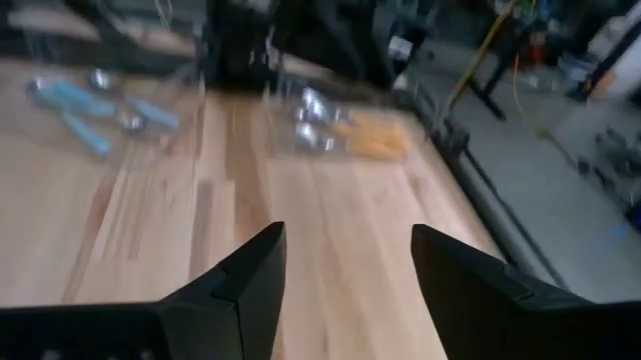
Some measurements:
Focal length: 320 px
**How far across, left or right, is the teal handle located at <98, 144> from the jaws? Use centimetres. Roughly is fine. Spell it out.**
Left twenty-nine centimetres.

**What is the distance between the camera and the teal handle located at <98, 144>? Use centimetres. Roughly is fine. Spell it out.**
Thirty-eight centimetres.

